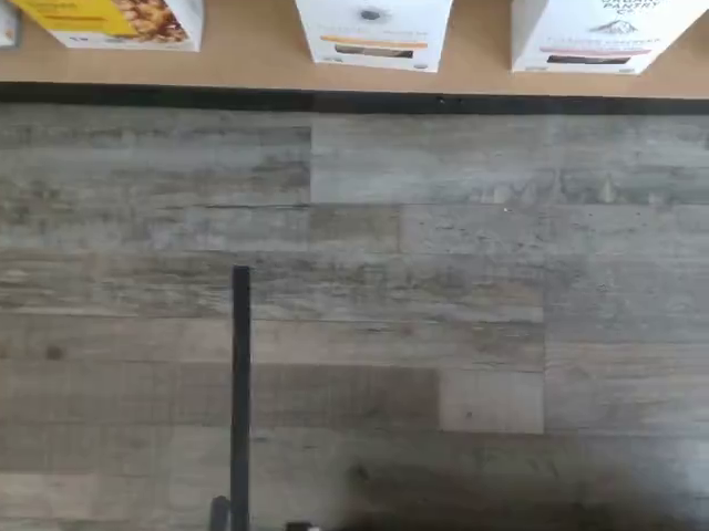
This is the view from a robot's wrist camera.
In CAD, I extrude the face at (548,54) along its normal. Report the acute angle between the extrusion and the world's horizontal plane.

2 deg

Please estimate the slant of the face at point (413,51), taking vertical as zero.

1 deg

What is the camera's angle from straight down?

6 deg

